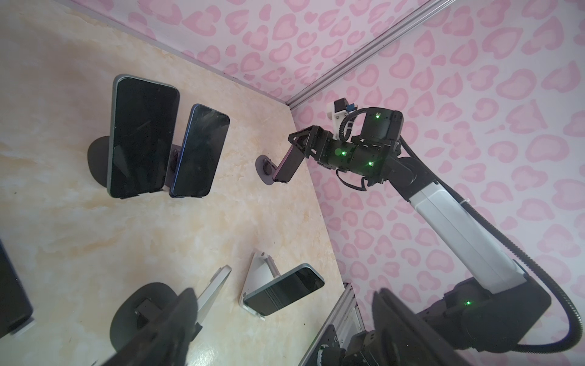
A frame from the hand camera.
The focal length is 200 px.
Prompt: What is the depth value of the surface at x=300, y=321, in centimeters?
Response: About 51.8 centimeters.

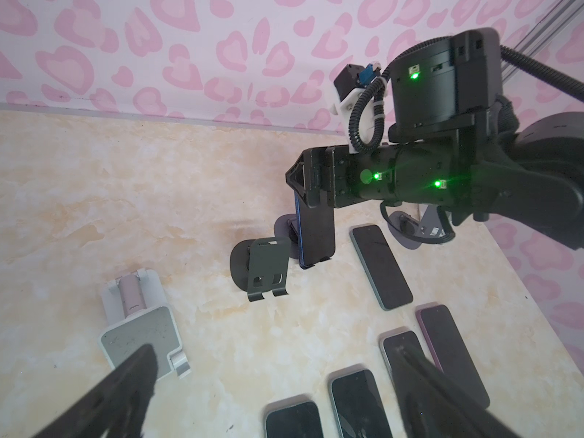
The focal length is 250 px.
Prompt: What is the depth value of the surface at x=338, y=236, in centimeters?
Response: About 47.2 centimeters.

